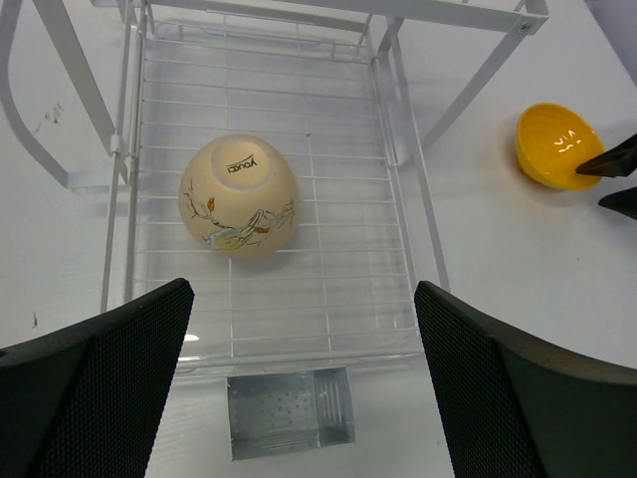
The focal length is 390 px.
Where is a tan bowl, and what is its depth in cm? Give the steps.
Location: (239, 194)
Endpoints: (233, 135), (243, 257)
Apparent size = sqrt((243 - 233)^2 + (257 - 135)^2) = 122 px
True size ≈ 10.3 cm
Distance = focal length * true size / apparent size = 390 * 10.3 / 122 = 32.9 cm
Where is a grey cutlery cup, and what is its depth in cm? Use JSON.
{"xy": [291, 411], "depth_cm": 36.1}
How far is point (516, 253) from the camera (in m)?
0.477
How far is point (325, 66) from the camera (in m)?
0.512
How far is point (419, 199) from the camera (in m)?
0.473
